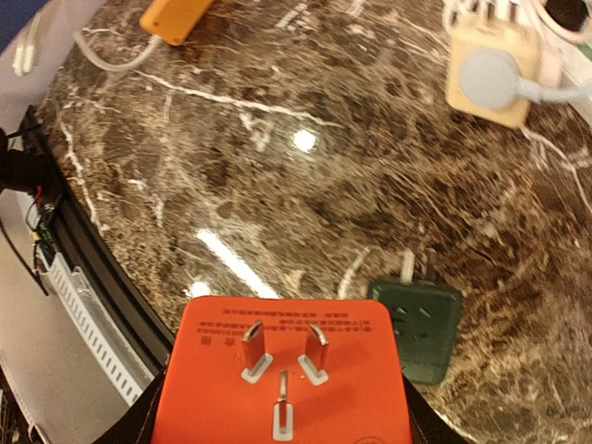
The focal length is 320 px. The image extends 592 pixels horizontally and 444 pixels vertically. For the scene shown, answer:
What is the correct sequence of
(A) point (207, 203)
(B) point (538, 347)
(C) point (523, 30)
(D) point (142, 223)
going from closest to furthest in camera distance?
(C) point (523, 30) < (B) point (538, 347) < (A) point (207, 203) < (D) point (142, 223)

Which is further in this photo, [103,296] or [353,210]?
[103,296]

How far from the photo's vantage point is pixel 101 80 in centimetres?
37.1

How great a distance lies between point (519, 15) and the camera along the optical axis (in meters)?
0.128

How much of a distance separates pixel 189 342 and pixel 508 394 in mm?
237

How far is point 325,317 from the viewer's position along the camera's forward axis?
0.279 feet

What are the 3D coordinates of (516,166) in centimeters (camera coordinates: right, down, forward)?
(17.0, -4.1, 19.1)

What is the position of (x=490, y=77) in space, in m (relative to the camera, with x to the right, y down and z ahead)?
(0.113, -0.080, 0.138)

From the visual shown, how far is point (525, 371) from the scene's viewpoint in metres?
0.172

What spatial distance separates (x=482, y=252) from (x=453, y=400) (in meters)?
0.113

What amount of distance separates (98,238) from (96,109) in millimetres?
181

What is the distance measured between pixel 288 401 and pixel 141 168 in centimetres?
31.2

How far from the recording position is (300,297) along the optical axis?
241 millimetres

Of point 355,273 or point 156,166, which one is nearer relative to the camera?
point 355,273

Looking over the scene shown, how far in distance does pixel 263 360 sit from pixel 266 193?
7.66 inches

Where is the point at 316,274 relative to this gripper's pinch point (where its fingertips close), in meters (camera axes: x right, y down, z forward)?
(0.022, -0.013, 0.144)

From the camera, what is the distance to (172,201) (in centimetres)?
29.4

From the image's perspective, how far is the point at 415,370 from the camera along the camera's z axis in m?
0.153

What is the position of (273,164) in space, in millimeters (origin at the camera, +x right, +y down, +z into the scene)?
(-11, -48, 259)

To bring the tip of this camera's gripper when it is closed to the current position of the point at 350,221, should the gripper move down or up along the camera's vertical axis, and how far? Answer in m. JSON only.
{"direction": "up", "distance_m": 0.053}

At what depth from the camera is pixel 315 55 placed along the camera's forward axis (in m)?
0.255

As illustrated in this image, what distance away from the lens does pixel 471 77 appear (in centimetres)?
14.7

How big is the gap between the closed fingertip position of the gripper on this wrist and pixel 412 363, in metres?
0.095

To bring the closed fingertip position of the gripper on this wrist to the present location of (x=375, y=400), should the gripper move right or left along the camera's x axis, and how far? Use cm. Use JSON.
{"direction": "right", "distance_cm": 2.0}

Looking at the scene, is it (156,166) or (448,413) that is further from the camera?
(156,166)

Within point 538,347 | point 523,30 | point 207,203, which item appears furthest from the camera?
point 207,203

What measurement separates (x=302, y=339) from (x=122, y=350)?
0.311m
